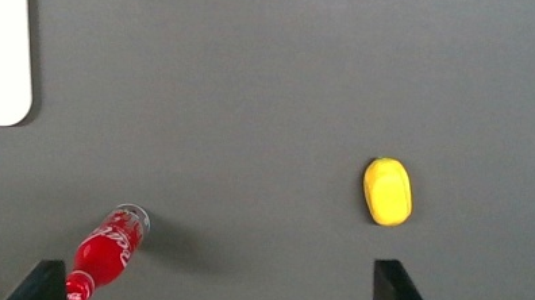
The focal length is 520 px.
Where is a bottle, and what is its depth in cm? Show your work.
Pixel: (103, 253)
Edges: (86, 239), (121, 272)
Span in the image = sqrt((121 - 86)^2 + (272 - 239)^2) = 48 px
Actual span ≈ 5.1 cm
Distance from the camera = focal length * actual span / span in the image = 520 * 5.1 / 48 = 55.2 cm
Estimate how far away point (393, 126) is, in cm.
62.8
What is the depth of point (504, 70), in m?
0.617
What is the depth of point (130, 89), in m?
0.634
